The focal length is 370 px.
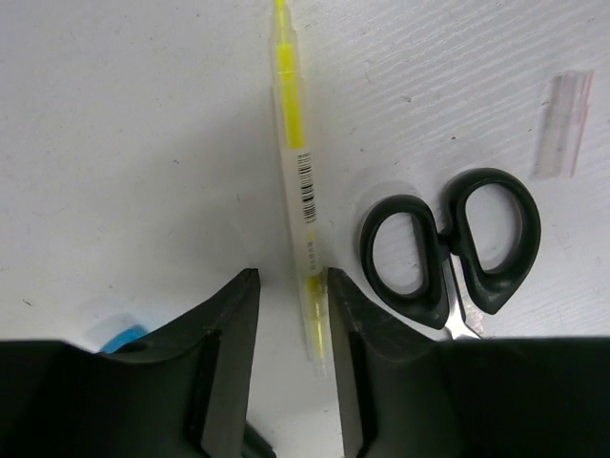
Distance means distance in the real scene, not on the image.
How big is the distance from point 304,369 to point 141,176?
0.109 meters

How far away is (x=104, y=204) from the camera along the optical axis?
0.137m

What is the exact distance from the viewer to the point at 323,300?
154mm

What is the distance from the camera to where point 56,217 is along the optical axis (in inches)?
5.49

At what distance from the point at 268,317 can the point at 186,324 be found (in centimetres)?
7.3

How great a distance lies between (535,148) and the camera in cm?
12.5

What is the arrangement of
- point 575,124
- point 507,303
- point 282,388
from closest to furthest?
point 575,124 → point 507,303 → point 282,388

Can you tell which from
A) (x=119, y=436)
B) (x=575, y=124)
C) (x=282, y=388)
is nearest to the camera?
(x=119, y=436)

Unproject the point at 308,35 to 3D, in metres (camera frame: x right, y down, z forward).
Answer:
(0.000, -0.060, 0.111)

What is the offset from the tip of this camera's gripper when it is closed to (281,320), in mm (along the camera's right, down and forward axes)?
(-5, 20, 10)

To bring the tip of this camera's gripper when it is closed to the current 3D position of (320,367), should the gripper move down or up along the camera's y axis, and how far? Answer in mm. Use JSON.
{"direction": "down", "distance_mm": 45}

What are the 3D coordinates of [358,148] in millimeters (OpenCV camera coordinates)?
(17, -29, 126)

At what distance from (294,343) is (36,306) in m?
0.112

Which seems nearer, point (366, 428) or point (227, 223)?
point (366, 428)

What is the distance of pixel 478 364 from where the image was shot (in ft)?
0.108

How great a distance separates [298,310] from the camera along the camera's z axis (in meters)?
0.157

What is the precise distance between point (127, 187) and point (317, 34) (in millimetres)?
84

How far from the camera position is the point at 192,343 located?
0.245 ft

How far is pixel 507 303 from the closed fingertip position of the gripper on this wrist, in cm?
9.0

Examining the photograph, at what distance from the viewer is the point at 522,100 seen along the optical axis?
11.9cm

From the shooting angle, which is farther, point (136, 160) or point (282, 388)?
point (282, 388)

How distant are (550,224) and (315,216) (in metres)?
0.088

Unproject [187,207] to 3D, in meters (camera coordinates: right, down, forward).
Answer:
(-0.044, -0.010, 0.137)

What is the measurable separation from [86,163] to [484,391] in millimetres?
141

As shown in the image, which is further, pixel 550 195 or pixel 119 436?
pixel 550 195

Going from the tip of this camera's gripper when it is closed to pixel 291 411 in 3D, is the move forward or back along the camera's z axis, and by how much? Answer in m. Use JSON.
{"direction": "forward", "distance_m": 0.036}

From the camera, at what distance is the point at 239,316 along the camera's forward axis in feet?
0.335
